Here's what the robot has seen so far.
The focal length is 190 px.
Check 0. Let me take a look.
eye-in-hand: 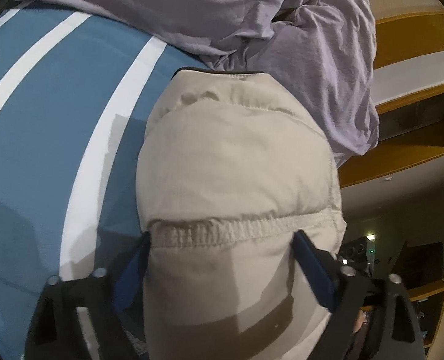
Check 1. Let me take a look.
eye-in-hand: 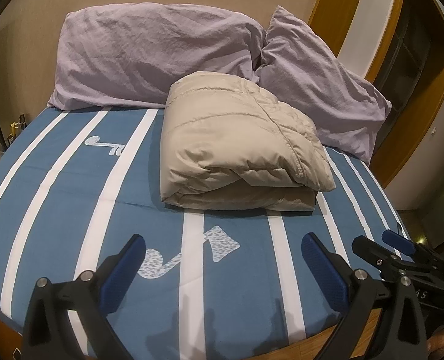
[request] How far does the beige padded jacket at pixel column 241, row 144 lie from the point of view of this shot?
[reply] 22.0 centimetres.
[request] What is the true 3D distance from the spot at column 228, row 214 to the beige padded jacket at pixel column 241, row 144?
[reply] 10.9 centimetres.
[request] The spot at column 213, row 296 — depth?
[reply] 18.4 centimetres.
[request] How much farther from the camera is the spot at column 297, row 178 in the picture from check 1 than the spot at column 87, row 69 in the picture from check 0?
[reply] 12.2 centimetres.
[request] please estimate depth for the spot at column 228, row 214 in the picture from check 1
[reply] 27.3 centimetres.
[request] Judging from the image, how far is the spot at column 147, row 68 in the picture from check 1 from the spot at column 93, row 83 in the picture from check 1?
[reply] 15.0 centimetres.
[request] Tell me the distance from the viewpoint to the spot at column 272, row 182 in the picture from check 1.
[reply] 23.9 centimetres.
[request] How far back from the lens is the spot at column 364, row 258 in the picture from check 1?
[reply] 11.7 centimetres.
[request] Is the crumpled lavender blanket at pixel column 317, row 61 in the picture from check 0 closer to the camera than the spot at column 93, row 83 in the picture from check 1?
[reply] Yes.
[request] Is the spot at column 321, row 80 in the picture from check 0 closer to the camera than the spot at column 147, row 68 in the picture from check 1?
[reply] Yes.
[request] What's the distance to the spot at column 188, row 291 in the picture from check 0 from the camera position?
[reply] 8.5 centimetres.
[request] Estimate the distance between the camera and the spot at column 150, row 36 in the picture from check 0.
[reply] 20.2 centimetres.
